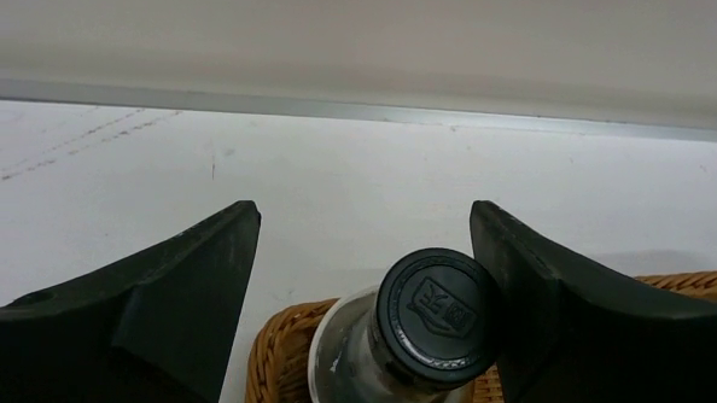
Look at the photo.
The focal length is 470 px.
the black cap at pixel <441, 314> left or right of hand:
right
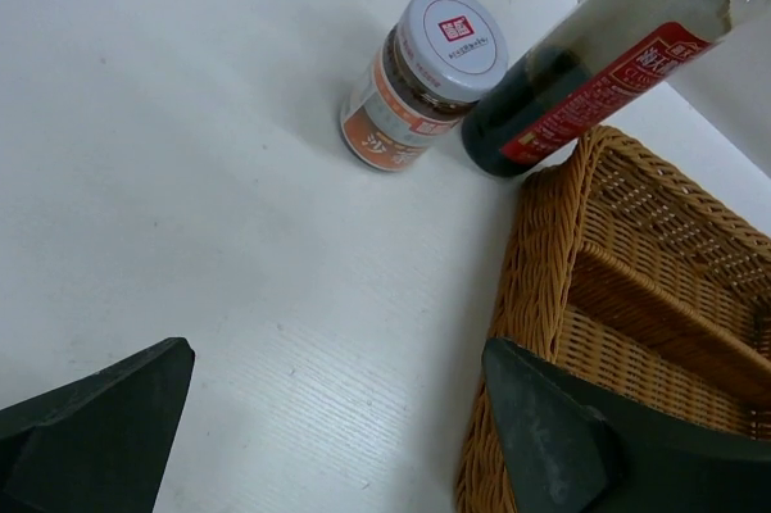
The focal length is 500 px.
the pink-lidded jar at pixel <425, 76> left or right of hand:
right
